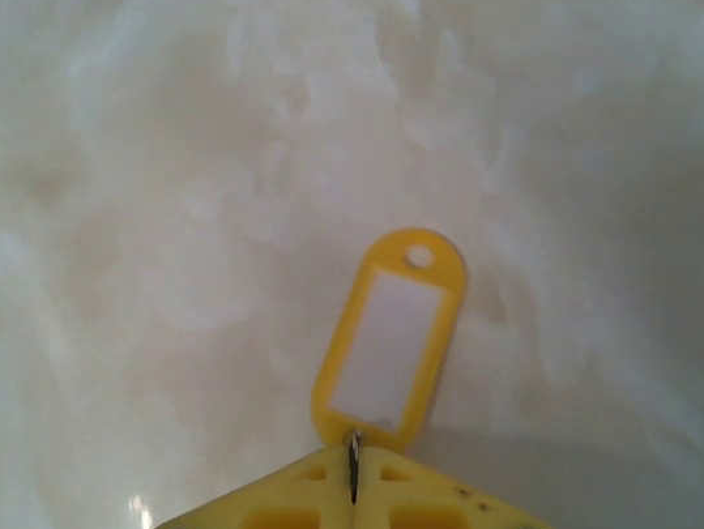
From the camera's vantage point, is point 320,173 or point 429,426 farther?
point 320,173

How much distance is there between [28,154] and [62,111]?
1.4 cm

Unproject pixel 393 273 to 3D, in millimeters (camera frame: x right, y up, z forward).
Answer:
(9, -2, 108)

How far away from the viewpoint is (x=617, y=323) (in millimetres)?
99

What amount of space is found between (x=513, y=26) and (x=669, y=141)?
0.045 metres

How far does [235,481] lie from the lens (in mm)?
100

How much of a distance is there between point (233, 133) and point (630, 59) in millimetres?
94

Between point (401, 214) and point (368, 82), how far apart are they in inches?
1.41

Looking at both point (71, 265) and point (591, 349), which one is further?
point (71, 265)

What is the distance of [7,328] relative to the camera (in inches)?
4.65

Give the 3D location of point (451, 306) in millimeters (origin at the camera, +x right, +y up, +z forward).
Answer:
(20, -9, 104)

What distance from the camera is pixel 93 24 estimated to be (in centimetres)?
14.5

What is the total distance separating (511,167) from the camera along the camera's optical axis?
0.369 feet

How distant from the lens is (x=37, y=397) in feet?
0.365

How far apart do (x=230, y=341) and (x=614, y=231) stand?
8.3 centimetres

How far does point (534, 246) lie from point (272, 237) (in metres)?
0.056

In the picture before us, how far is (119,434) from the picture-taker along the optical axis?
106 mm

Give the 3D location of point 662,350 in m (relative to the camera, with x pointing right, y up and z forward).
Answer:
(0.059, -0.016, 0.096)

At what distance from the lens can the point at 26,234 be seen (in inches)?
4.94

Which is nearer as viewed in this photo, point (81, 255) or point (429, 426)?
point (429, 426)

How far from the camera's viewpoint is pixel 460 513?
0.068 metres
